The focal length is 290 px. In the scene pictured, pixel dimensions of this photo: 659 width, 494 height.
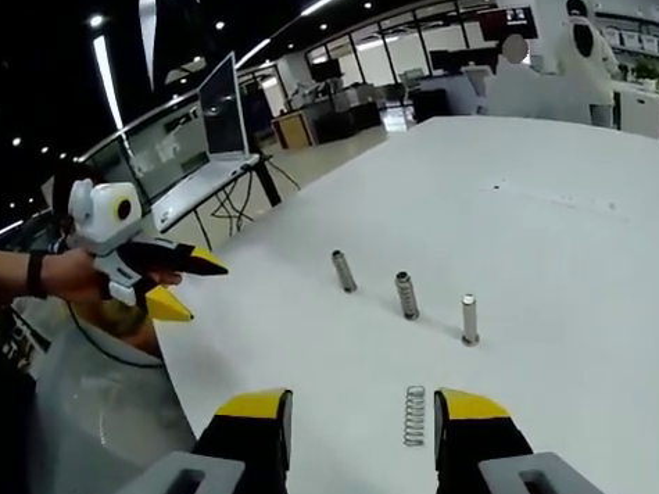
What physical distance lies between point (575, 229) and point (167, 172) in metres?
6.167

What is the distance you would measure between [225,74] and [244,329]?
534mm

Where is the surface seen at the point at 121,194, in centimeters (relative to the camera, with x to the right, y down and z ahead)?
(-22.2, -5.8, 25.2)

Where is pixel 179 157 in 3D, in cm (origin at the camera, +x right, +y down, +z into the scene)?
(-298.7, -179.0, 510.8)

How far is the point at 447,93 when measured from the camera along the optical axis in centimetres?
380.0

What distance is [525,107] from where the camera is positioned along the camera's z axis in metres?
0.884

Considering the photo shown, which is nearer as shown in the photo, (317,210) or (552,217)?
(552,217)

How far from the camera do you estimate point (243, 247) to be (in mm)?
614

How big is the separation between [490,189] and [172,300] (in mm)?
515

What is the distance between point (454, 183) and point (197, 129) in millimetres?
5887

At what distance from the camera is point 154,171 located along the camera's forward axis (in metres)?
4.994

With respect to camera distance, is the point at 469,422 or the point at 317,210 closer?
the point at 469,422

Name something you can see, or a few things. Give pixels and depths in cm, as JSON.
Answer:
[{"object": "loose spring", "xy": [415, 414], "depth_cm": 21.0}]

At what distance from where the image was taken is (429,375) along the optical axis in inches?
9.30

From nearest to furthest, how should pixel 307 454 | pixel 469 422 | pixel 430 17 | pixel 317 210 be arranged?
1. pixel 469 422
2. pixel 307 454
3. pixel 317 210
4. pixel 430 17

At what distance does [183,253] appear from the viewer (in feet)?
1.008

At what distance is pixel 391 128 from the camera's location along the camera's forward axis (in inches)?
177.10

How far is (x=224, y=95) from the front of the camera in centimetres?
58.5
